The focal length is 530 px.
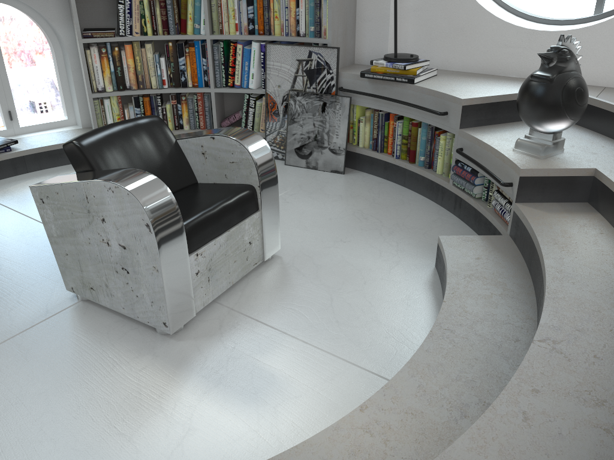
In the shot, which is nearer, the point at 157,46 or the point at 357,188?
the point at 357,188

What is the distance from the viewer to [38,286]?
2529 mm

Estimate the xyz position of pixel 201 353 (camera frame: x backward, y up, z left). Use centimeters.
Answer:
(-209, -55, 42)

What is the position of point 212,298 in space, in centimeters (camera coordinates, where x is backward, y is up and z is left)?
(-235, -37, 42)

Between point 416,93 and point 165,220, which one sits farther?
point 416,93

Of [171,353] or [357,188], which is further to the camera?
[357,188]

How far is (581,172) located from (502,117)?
0.76m

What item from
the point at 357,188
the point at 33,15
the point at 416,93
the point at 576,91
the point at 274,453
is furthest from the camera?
the point at 33,15

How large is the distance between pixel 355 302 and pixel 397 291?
0.22 m

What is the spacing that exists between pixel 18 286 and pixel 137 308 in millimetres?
756

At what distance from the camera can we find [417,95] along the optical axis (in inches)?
130

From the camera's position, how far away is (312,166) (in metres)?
3.92

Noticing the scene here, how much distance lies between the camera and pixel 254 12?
388 centimetres

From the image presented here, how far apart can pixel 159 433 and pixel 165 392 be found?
0.18 meters

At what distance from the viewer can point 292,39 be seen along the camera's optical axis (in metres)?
3.80

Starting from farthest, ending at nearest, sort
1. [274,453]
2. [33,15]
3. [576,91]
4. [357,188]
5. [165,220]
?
[33,15], [357,188], [576,91], [165,220], [274,453]

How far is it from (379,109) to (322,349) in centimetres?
203

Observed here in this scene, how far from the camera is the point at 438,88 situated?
321cm

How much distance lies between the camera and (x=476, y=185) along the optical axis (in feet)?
9.70

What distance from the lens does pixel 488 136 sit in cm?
290

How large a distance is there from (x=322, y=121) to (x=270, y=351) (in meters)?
2.11

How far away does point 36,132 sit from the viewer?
4248mm

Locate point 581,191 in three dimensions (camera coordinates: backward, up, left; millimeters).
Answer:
(-2503, 107, -1295)
